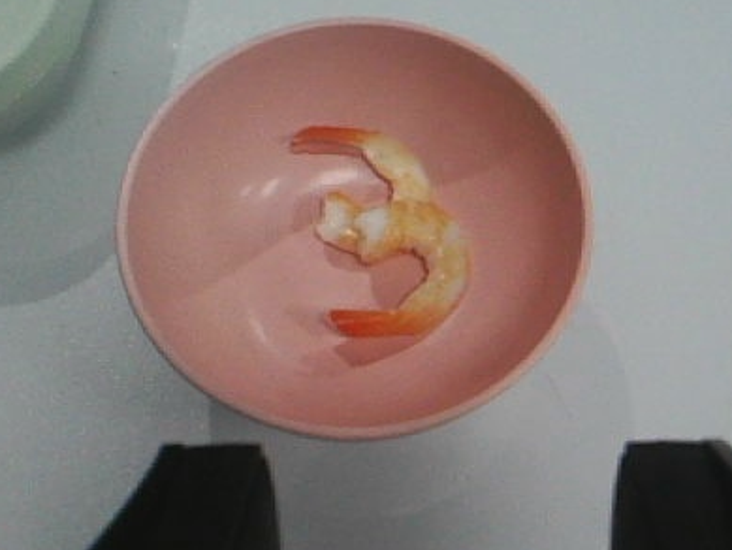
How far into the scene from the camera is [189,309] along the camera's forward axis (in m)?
0.288

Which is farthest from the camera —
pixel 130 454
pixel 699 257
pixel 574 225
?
pixel 699 257

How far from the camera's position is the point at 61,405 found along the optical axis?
0.307 meters

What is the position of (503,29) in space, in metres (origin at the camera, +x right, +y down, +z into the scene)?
(0.056, -0.100, 0.372)

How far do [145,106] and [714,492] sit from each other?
297mm

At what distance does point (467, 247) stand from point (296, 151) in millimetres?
69

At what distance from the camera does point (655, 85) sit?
35.9 cm

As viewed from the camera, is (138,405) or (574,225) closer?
(574,225)

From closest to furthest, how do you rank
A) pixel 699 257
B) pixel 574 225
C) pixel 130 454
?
pixel 574 225, pixel 130 454, pixel 699 257

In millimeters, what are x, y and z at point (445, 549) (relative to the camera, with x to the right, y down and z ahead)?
(24, 84, 286)

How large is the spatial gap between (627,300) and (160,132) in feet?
0.544

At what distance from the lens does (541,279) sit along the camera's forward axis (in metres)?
0.284

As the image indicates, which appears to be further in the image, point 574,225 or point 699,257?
point 699,257

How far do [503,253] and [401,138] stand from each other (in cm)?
5.5

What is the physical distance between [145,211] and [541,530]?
15.5 centimetres

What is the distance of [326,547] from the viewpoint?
0.287 m

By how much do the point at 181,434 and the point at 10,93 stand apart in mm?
120

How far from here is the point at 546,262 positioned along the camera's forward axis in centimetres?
28.4

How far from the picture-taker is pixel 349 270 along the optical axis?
31.7cm

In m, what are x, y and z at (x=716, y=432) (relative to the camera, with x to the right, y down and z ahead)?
(0.115, 0.052, 0.300)

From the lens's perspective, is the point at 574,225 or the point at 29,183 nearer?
the point at 574,225

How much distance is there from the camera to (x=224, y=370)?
0.280 meters

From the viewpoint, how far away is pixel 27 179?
344 millimetres
